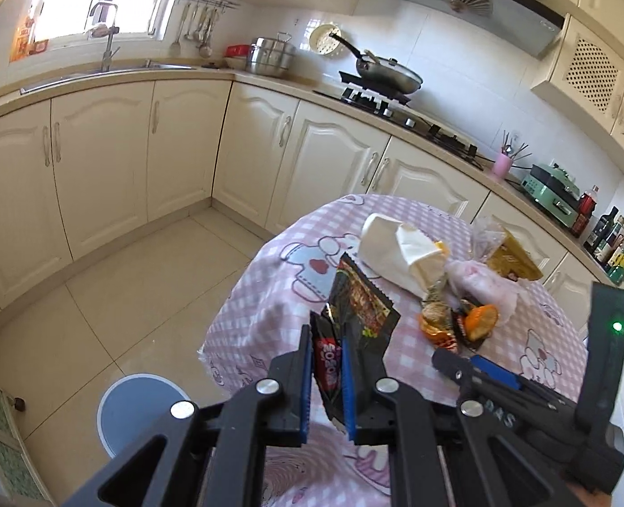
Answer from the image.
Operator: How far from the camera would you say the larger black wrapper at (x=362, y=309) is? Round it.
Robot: 14 cm
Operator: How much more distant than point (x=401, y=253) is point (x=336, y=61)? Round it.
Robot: 108 cm
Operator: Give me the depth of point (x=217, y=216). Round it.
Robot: 149 cm
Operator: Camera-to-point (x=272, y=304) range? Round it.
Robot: 25 cm
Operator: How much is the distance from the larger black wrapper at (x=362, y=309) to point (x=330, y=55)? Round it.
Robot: 171 cm
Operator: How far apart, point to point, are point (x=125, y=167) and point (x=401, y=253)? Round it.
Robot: 111 cm
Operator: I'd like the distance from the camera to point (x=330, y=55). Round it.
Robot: 134 cm
